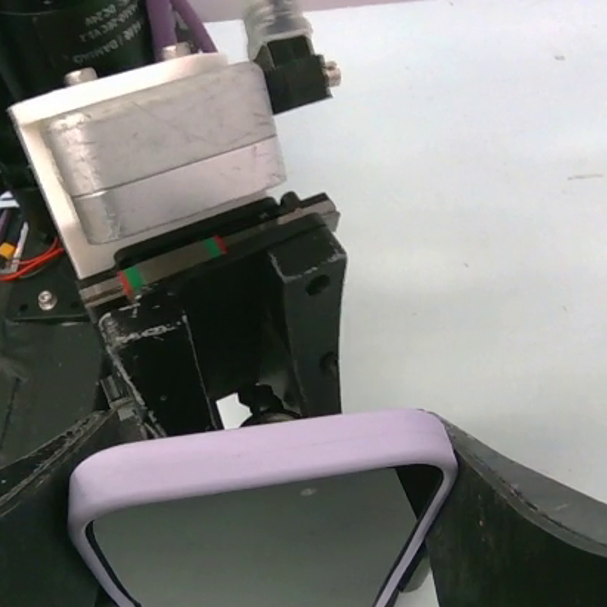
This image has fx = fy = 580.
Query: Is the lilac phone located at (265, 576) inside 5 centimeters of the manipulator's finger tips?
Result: Yep.
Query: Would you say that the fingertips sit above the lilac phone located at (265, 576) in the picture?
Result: Yep.
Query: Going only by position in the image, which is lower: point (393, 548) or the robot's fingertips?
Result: Point (393, 548).
